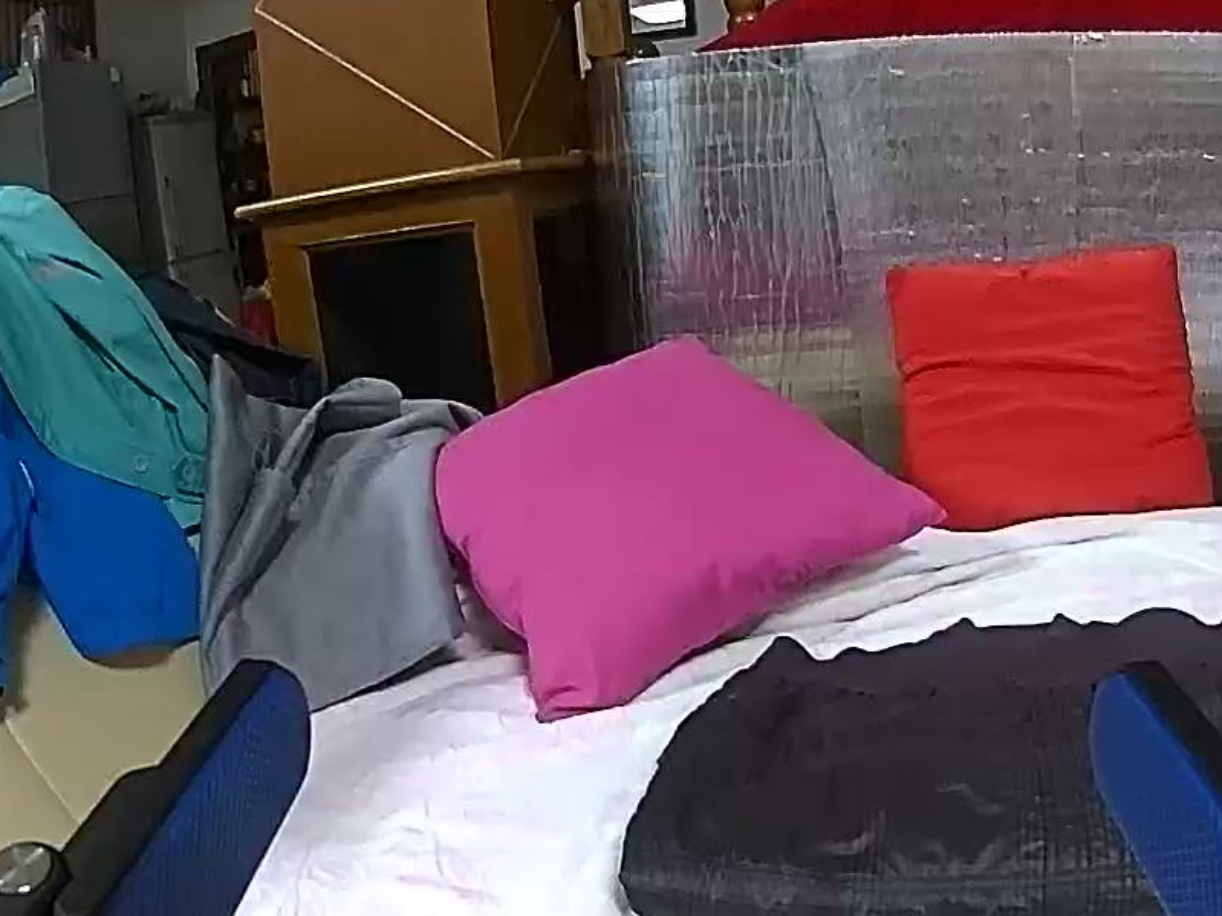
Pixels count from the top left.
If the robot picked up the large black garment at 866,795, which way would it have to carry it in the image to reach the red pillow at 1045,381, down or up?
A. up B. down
A.
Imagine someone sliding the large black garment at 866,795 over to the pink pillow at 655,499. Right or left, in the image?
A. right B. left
B.
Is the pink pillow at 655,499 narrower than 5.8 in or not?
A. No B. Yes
A.
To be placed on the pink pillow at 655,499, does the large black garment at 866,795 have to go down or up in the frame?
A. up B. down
A.
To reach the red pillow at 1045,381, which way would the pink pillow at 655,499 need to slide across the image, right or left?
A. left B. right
B.
